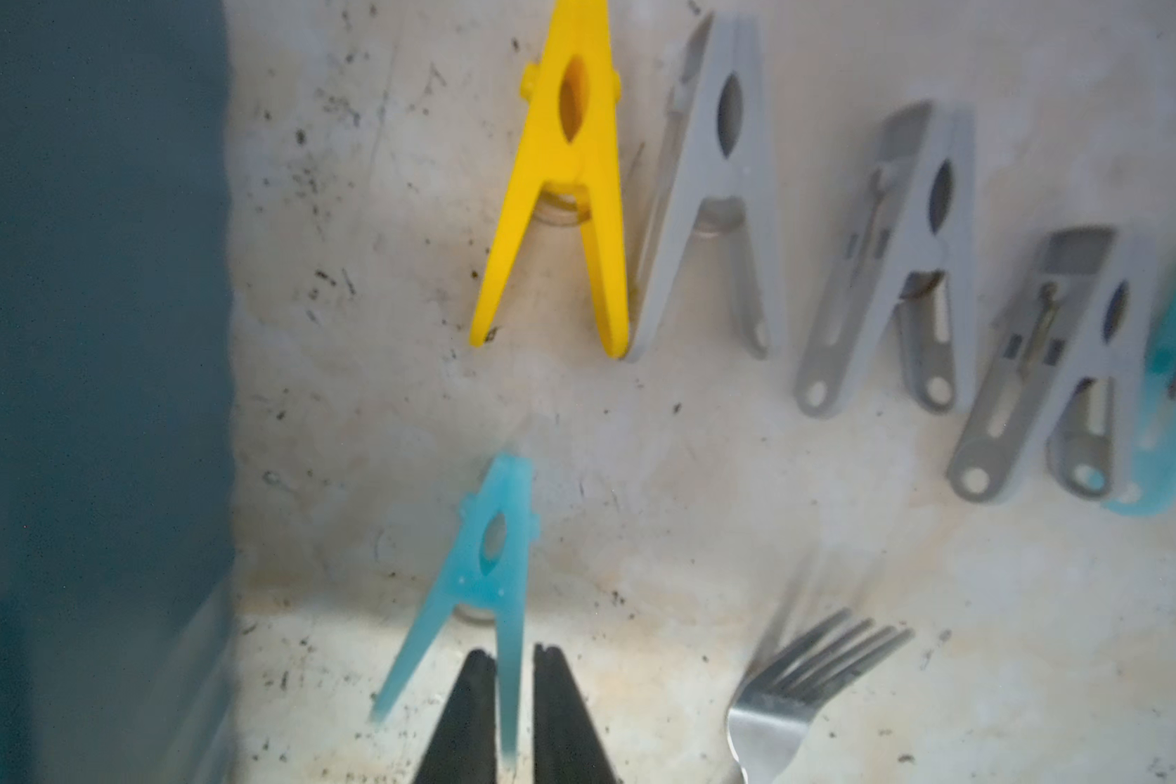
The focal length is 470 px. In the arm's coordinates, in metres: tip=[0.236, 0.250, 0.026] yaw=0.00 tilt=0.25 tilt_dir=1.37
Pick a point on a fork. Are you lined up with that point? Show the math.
Fork: pixel (782, 697)
Where the gripper would land: (519, 626)
Offset right in the picture: about 0.068 m
Offset up in the picture: about -0.029 m
Picture right, in the arm's axes = (cos(yaw), sin(yaw)) = (cos(0.00), sin(0.00)) = (1.000, 0.000)
Picture up, in the arm's axes = (-sin(yaw), cos(yaw)) = (0.000, 1.000)
Move = offset right * picture right + offset up * picture up = 0.068 * (1.000, 0.000) + (-0.029) * (0.000, 1.000) = (0.068, -0.029) m
Target = tip + move = (0.236, 0.250) + (0.068, -0.029) = (0.304, 0.221) m
Distance to move = sqrt(0.068^2 + (-0.029)^2) = 0.074 m
Lined up (within 0.02 m)? 0.074 >= 0.02, so no
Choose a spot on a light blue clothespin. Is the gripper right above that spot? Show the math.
Light blue clothespin: pixel (477, 580)
Where the gripper would land: (519, 626)
Offset right in the picture: about -0.009 m
Offset up in the picture: about 0.009 m
Picture right, in the arm's axes = (cos(yaw), sin(yaw)) = (cos(0.00), sin(0.00)) = (1.000, 0.000)
Picture up, in the arm's axes = (-sin(yaw), cos(yaw)) = (0.000, 1.000)
Move = offset right * picture right + offset up * picture up = -0.009 * (1.000, 0.000) + 0.009 * (0.000, 1.000) = (-0.009, 0.009) m
Target = tip + move = (0.236, 0.250) + (-0.009, 0.009) = (0.227, 0.259) m
Distance to move = sqrt((-0.009)^2 + 0.009^2) = 0.013 m
Lined up (within 0.02 m)? 0.013 < 0.02, so yes
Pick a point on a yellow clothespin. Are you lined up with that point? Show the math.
Yellow clothespin: pixel (566, 164)
Where the gripper would land: (519, 626)
Offset right in the picture: about 0.007 m
Offset up in the picture: about 0.086 m
Picture right, in the arm's axes = (cos(yaw), sin(yaw)) = (cos(0.00), sin(0.00)) = (1.000, 0.000)
Picture up, in the arm's axes = (-sin(yaw), cos(yaw)) = (0.000, 1.000)
Move = offset right * picture right + offset up * picture up = 0.007 * (1.000, 0.000) + 0.086 * (0.000, 1.000) = (0.007, 0.086) m
Target = tip + move = (0.236, 0.250) + (0.007, 0.086) = (0.243, 0.336) m
Distance to move = sqrt(0.007^2 + 0.086^2) = 0.086 m
Lined up (within 0.02 m)? 0.086 >= 0.02, so no
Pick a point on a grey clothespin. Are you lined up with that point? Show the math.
Grey clothespin: pixel (903, 266)
Where the gripper would land: (519, 626)
Offset right in the picture: about 0.072 m
Offset up in the picture: about 0.071 m
Picture right, in the arm's axes = (cos(yaw), sin(yaw)) = (cos(0.00), sin(0.00)) = (1.000, 0.000)
Picture up, in the arm's axes = (-sin(yaw), cos(yaw)) = (0.000, 1.000)
Move = offset right * picture right + offset up * picture up = 0.072 * (1.000, 0.000) + 0.071 * (0.000, 1.000) = (0.072, 0.071) m
Target = tip + move = (0.236, 0.250) + (0.072, 0.071) = (0.308, 0.321) m
Distance to move = sqrt(0.072^2 + 0.071^2) = 0.101 m
Lined up (within 0.02 m)? 0.101 >= 0.02, so no
